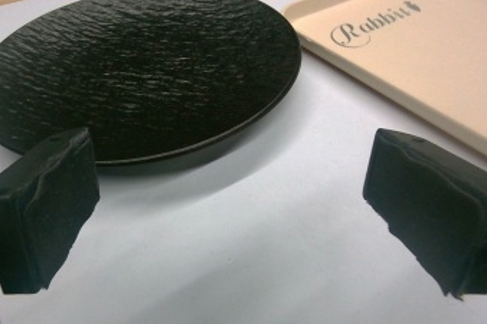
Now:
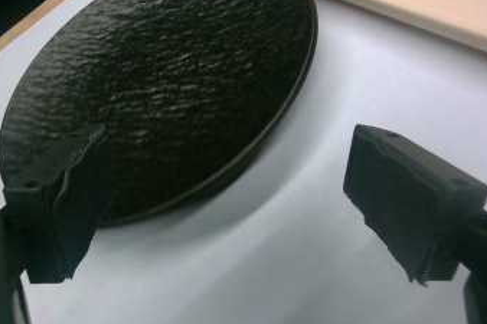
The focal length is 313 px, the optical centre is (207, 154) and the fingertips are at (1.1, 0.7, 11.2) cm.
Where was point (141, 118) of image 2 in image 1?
[133, 95]
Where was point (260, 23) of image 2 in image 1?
[253, 50]
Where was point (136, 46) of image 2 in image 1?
[136, 41]
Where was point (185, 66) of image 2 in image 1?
[181, 66]
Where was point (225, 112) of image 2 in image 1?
[216, 104]
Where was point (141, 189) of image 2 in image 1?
[129, 144]
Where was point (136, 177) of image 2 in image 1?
[123, 136]
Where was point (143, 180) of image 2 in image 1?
[131, 139]
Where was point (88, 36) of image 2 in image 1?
[91, 20]
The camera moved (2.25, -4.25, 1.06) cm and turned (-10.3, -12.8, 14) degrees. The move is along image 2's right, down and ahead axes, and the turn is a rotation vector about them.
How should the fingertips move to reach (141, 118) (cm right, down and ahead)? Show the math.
In image 1: (133, 95)
Lens distortion: small
With the camera's turn undone = (133, 95) rotated by (10.3, 12.8, -14) degrees = (183, 49)
Disparity in y = 49 − 118 = -69 px
Pixels from centre = 49 − 154 = -105 px
Depth = (focal length × move down − pixels from centre × move ahead) / disparity = (313 × (-4.25) − (-105) × 1.06) / (-69) = (-1330.25 − (-111.3)) / (-69) = -1218.95 / (-69) = 17.7 cm
Right of the camera = (x − centre x) × depth / focal length = (141 − 207) × 17.7 / 313 = -3.7 cm
Down from the camera = (y − centre y) × depth / focal length = (118 − 154) × 17.7 / 313 = -2.0 cm
From the fingertips = (right, down, depth) − fingertips = (-3.7, -2.0, 17.7) − (1.1, 0.7, 11.2) = (-4.8, -2.7, 6.5) cm
Between the fingers? no
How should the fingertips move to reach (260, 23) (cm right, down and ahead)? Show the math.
In image 1: (253, 50)
Lens distortion: small
With the camera's turn undone = (253, 50) rotated by (10.3, 12.8, -14) degrees = (296, -43)
Disparity in y = -43 − 23 = -66 px
Pixels from centre = -43 − 154 = -197 px
Depth = (focal length × move down − pixels from centre × move ahead) / disparity = (313 × (-4.25) − (-197) × 1.06) / (-66) = (-1330.25 − (-208.82)) / (-66) = -1121.43 / (-66) = 17.0 cm
Right of the camera = (x − centre x) × depth / focal length = (260 − 207) × 17.0 / 313 = 2.9 cm
Down from the camera = (y − centre y) × depth / focal length = (23 − 154) × 17.0 / 313 = -7.1 cm
From the fingertips = (right, down, depth) − fingertips = (2.9, -7.1, 17.0) − (1.1, 0.7, 11.2) = (1.8, -7.8, 5.8) cm
Between the fingers? no
